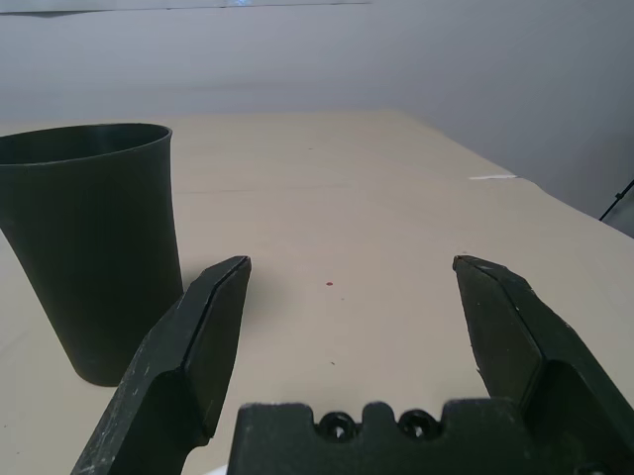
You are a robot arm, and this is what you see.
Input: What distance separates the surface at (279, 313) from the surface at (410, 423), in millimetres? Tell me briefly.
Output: Around 187 millimetres, point to point.
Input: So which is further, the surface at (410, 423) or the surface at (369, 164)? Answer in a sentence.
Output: I'd go with the surface at (369, 164).
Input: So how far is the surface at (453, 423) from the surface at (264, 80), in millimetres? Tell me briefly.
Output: About 1006 millimetres apart.
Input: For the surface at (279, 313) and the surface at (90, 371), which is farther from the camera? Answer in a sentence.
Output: It's the surface at (279, 313).
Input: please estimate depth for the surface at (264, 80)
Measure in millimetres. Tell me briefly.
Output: Looks like 964 millimetres.
